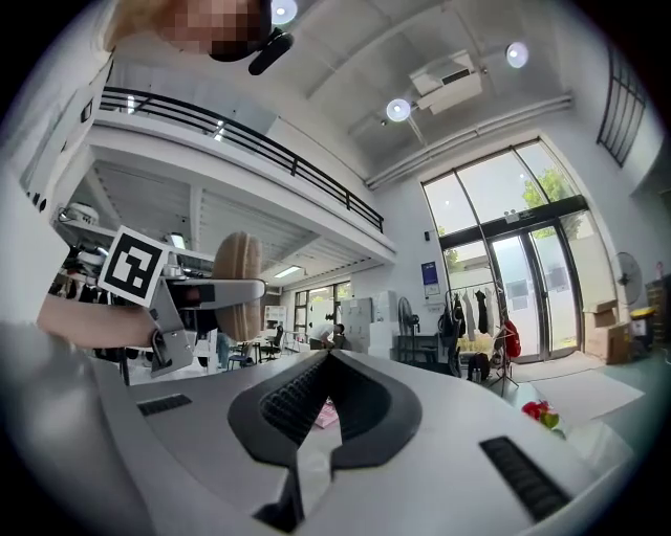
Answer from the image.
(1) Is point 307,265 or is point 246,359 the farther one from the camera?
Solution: Point 307,265.
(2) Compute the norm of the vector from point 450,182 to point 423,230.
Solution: 1.54 m.
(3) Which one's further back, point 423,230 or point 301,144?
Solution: Point 423,230.
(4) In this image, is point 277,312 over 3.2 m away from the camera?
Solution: Yes.
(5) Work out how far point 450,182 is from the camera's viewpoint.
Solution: 3.04 m.
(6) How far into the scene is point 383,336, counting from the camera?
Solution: 2.97 m.
